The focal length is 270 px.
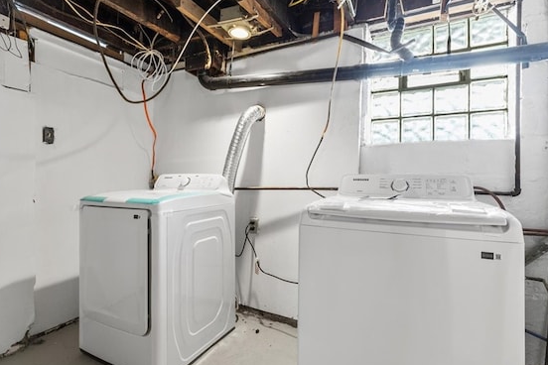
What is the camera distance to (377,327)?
3.07 ft

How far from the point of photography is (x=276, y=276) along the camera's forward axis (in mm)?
2060

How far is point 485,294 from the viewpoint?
32.3 inches

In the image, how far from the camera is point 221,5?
1947mm

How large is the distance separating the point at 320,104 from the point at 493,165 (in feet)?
3.67

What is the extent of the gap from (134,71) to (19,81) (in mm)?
977

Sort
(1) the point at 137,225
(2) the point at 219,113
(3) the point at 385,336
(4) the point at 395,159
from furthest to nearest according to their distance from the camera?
(2) the point at 219,113
(4) the point at 395,159
(1) the point at 137,225
(3) the point at 385,336

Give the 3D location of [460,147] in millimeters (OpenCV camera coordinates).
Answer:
(1115, -211, 1617)

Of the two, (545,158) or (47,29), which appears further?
(47,29)

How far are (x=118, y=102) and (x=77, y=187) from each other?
2.69 ft

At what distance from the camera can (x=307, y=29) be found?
2059 millimetres

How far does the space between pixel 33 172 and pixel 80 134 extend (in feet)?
1.44

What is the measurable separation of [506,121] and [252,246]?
188 cm

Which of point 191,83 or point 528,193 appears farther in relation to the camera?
point 191,83

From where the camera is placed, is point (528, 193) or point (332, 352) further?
point (528, 193)

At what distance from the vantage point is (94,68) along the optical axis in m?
2.17

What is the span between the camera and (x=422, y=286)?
0.88m

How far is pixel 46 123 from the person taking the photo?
73.8 inches

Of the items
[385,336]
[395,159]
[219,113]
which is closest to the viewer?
[385,336]

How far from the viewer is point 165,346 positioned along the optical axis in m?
1.39

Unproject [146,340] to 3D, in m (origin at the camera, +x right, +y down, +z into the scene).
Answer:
(-0.67, 0.83, 1.38)

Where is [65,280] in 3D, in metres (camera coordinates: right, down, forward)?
(-1.55, 0.73, 1.96)

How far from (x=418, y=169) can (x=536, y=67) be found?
0.79m
